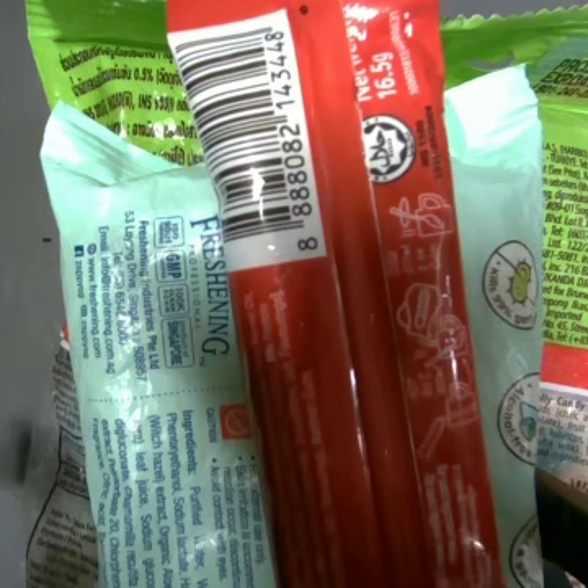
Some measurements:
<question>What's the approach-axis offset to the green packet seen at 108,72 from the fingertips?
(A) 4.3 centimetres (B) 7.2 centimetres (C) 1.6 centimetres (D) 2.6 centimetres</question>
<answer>(A)</answer>
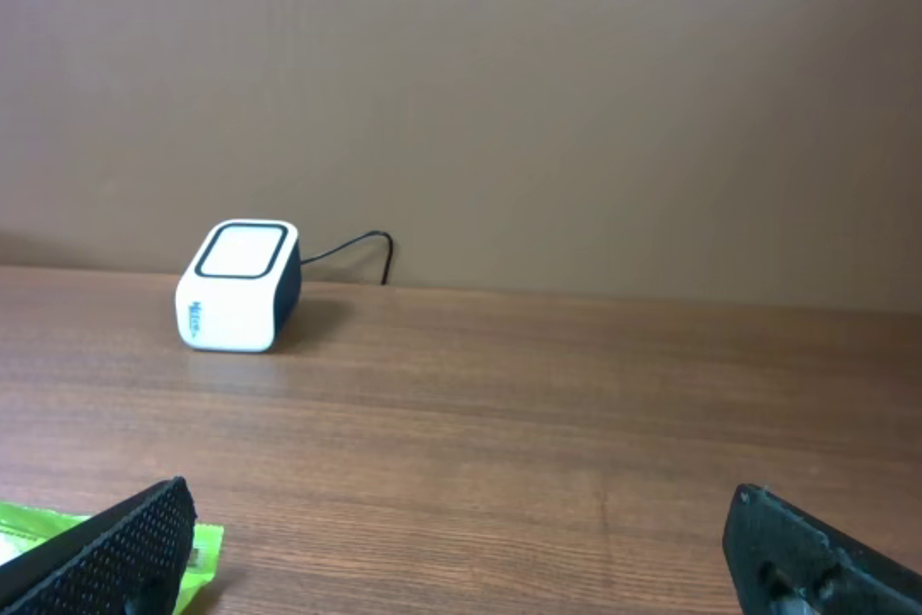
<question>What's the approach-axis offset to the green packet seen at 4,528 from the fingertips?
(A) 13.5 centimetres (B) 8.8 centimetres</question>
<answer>(A)</answer>
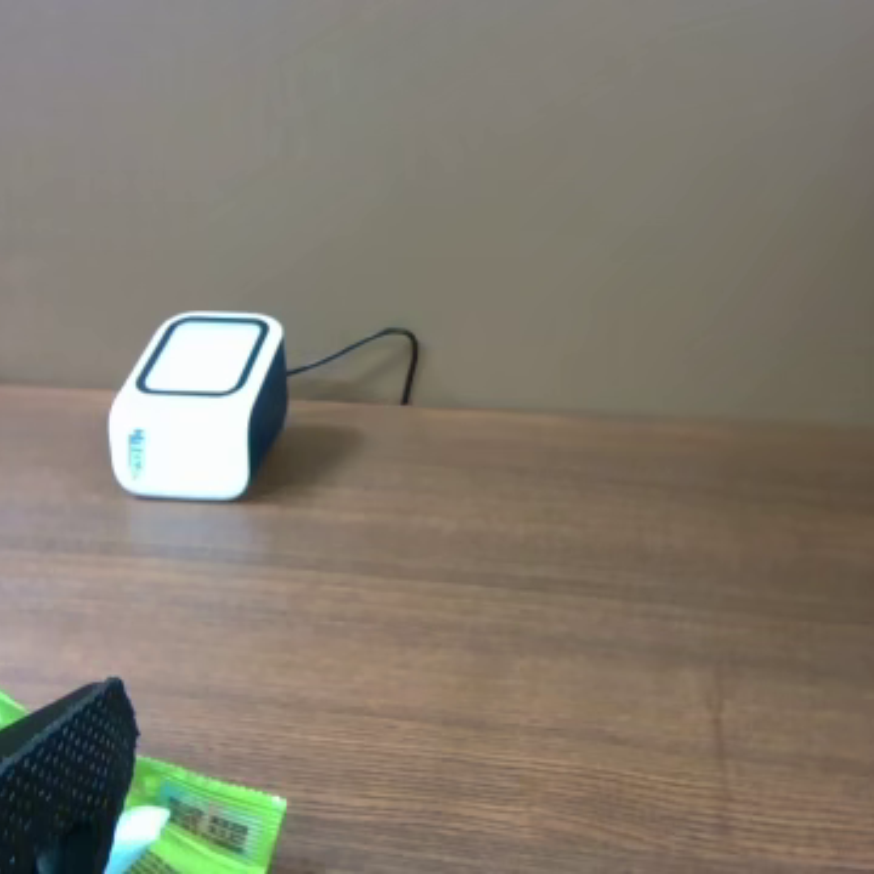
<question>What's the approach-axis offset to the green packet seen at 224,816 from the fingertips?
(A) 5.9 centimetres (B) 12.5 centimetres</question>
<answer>(B)</answer>
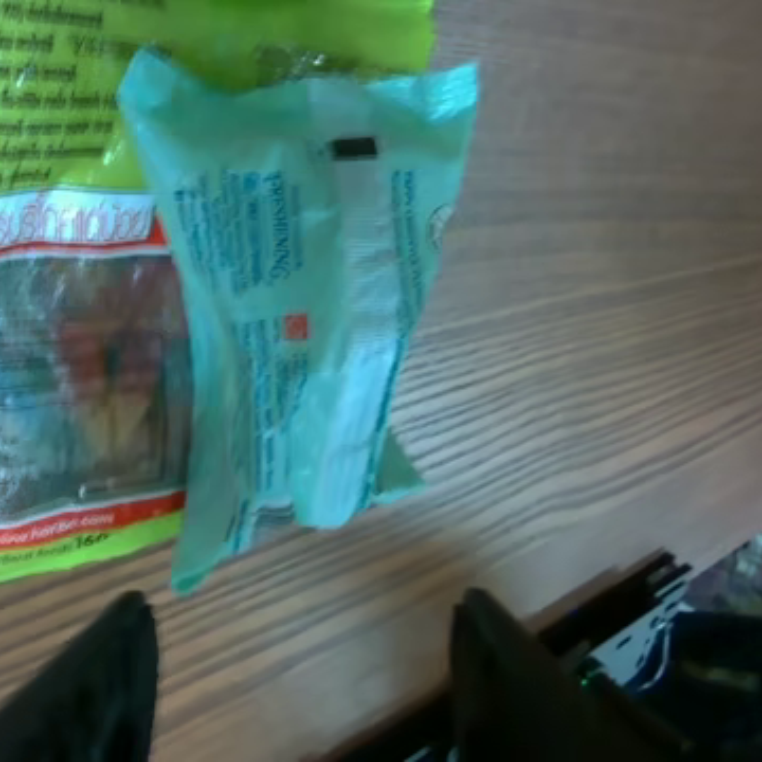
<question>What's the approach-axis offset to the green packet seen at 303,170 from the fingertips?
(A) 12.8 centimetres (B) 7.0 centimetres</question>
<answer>(B)</answer>
